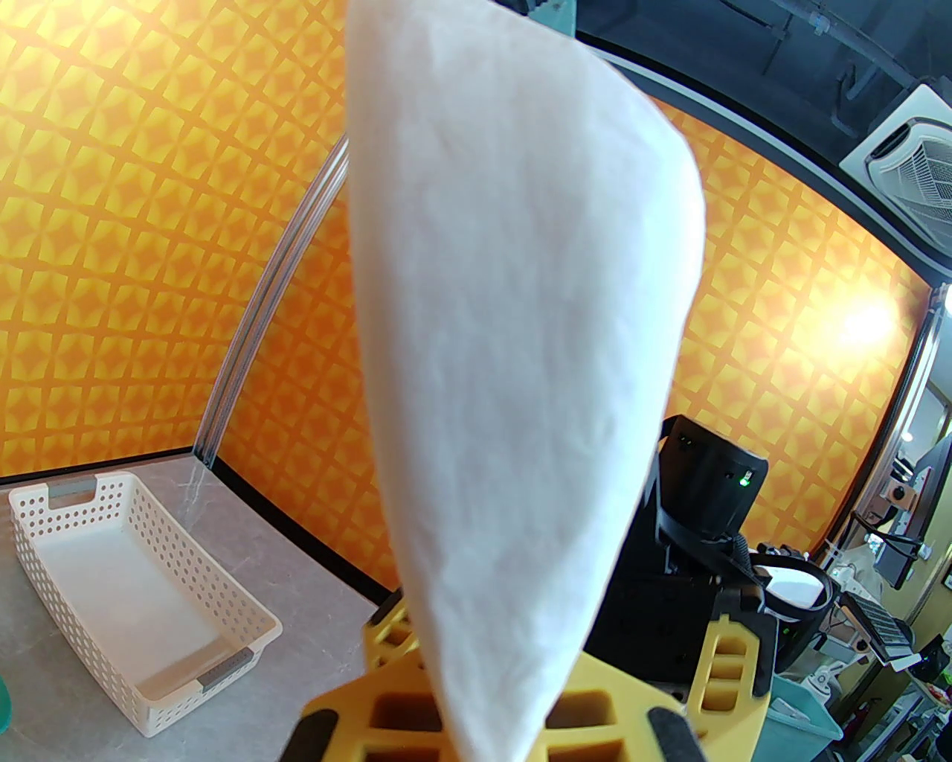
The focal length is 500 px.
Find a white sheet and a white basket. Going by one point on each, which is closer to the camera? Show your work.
White sheet: pixel (526, 202), depth ~ 4.5 cm
White basket: pixel (163, 628), depth ~ 41.9 cm
Comparison: 4.5 < 41.9
Answer: white sheet
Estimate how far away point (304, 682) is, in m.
0.482
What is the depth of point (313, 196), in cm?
75.2
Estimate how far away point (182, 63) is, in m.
0.394
